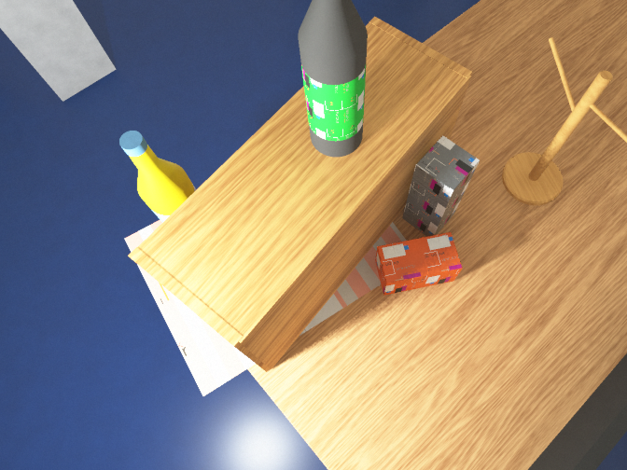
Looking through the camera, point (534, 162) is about 910 mm away.
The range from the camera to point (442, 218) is 801 mm.
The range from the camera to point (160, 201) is 725 mm.
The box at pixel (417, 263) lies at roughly 783 mm from the camera.
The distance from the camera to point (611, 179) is 900 mm.
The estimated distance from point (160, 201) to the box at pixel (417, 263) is 420 mm.
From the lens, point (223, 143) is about 1886 mm away.
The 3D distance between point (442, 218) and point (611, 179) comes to 393 mm.
